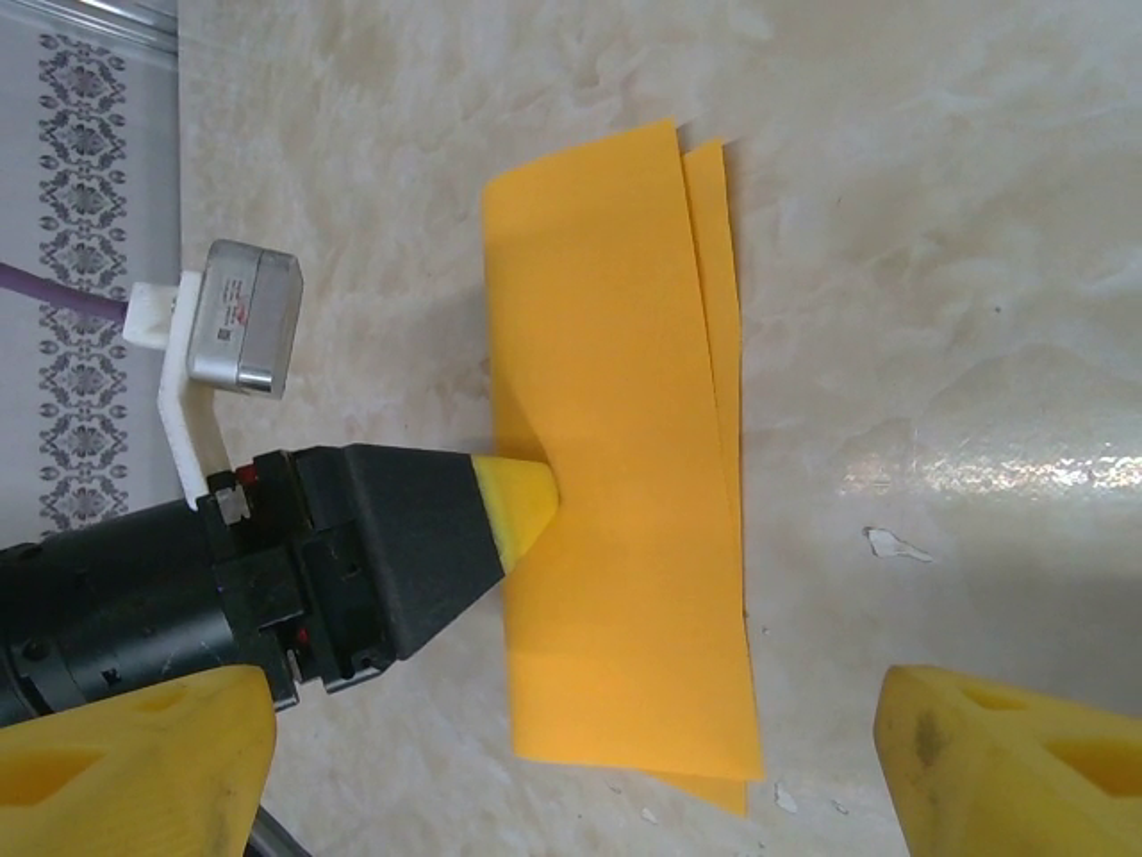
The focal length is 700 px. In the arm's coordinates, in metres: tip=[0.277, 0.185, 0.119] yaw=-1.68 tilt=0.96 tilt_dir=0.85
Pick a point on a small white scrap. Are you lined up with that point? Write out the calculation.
Small white scrap: at (882, 540)
Spot straight below the gripper: (922, 595)
Gap right in the image ≈ -0.009 m
Gap up in the image ≈ 0.012 m
Image right, in the arm's axes = (cos(yaw), sin(yaw)) = (cos(-1.68), sin(-1.68)) = (-0.109, -0.994)
Image up, in the arm's axes = (-sin(yaw), cos(yaw)) = (0.994, -0.109)
Move = gap right · image right + gap up · image up = -0.009 · (-0.109, -0.994) + 0.012 · (0.994, -0.109) = (0.013, 0.008) m
Goal = tip + move = (0.277, 0.185) + (0.013, 0.008) = (0.290, 0.193) m
Distance to move = √(0.013² + 0.008²) = 0.015 m
Lined up (within 0.02 m)? 0.015 < 0.02, so yes
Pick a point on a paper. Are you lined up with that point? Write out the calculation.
Paper: at (612, 382)
Spot straight below the gripper: (922, 595)
Gap right in the image ≈ -0.093 m
Gap up in the image ≈ 0.057 m
Image right, in the arm's axes = (cos(yaw), sin(yaw)) = (cos(-1.68), sin(-1.68)) = (-0.109, -0.994)
Image up, in the arm's axes = (-sin(yaw), cos(yaw)) = (0.994, -0.109)
Move = gap right · image right + gap up · image up = -0.093 · (-0.109, -0.994) + 0.057 · (0.994, -0.109) = (0.067, 0.086) m
Goal = tip + move = (0.277, 0.185) + (0.067, 0.086) = (0.344, 0.271) m
Distance to move = √(0.067² + 0.086²) = 0.109 m
Lined up (within 0.02 m)? 0.109 ≥ 0.02, so no
